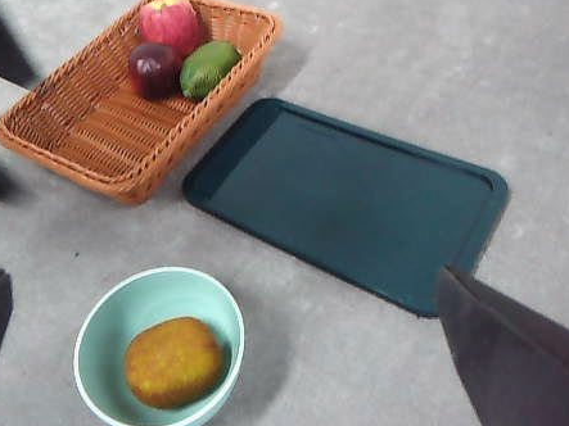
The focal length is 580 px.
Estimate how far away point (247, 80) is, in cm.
62.6
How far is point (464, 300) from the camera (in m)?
0.108
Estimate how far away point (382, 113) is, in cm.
60.5
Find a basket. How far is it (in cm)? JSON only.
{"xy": [99, 130], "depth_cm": 63.5}
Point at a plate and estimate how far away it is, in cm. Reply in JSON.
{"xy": [348, 204], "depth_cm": 52.6}
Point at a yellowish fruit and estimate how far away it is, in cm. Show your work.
Pixel: (172, 361)
Opposite edges: (128, 382), (219, 344)
Size in pixels = sqrt((219 - 128)^2 + (382 - 344)^2) = 99 px
Real size ≈ 6.9 cm
Distance from the camera = focal length * real size / size in pixels = 580 * 6.9 / 99 = 40.4 cm
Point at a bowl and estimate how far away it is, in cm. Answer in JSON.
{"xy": [104, 334], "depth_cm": 43.6}
